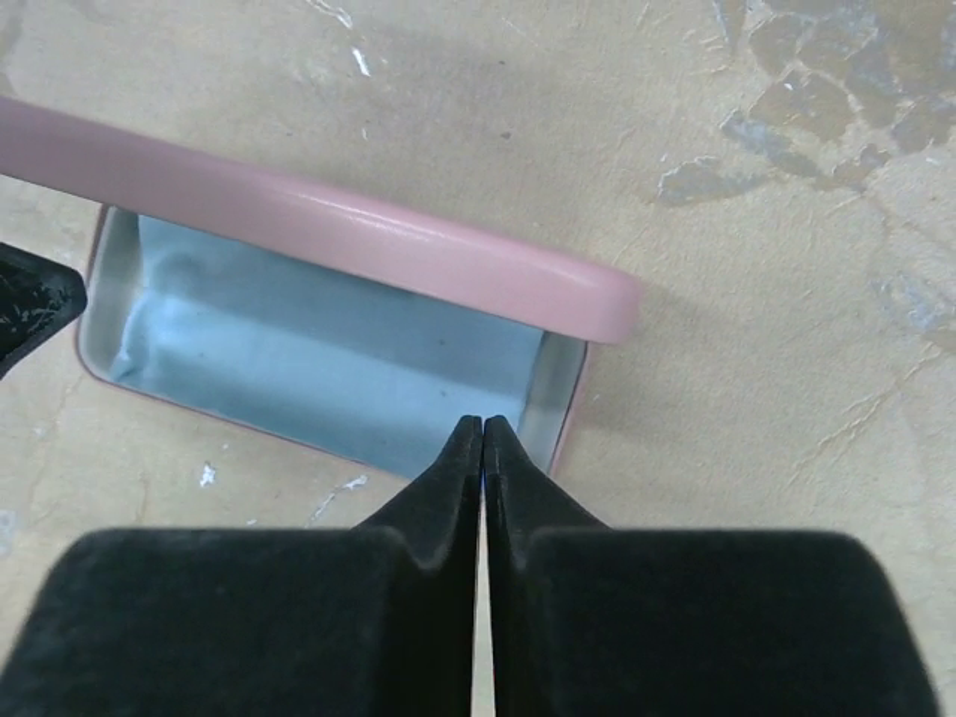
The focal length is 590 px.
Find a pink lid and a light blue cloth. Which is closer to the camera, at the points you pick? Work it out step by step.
Pink lid: pixel (548, 290), depth ≈ 11.1 cm
Light blue cloth: pixel (360, 369), depth ≈ 19.8 cm
Compare the depths: 11.1 < 19.8
Closer to the camera: pink lid
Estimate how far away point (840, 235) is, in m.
0.184
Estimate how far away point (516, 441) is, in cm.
12.3
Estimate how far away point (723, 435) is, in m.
0.193
